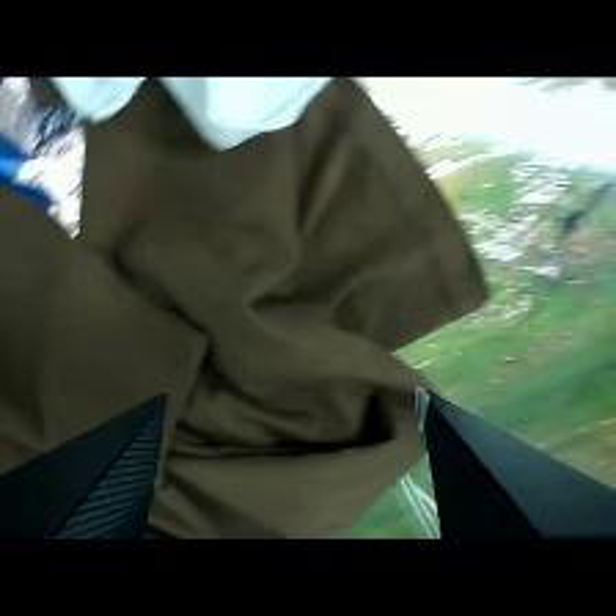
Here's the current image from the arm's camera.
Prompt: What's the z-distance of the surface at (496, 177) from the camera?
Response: 37.1 centimeters

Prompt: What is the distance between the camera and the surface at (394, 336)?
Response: 38.0 centimeters

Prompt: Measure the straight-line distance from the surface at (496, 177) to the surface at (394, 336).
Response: 10.6 centimeters

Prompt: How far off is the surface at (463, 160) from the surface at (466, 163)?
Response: 0.2 centimeters

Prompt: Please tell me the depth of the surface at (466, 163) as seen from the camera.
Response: 36.9 centimeters

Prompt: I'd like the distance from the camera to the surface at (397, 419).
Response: 36.3 centimeters

